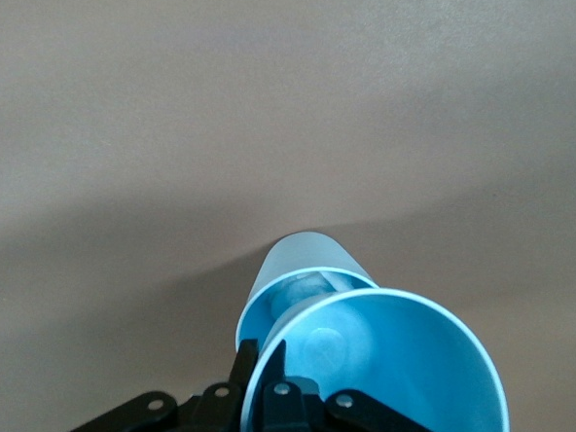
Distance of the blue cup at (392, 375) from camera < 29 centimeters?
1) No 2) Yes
2

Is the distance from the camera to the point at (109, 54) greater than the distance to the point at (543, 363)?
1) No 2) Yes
1

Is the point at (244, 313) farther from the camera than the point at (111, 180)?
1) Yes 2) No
2

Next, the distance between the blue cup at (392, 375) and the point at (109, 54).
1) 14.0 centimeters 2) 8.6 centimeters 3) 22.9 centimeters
3

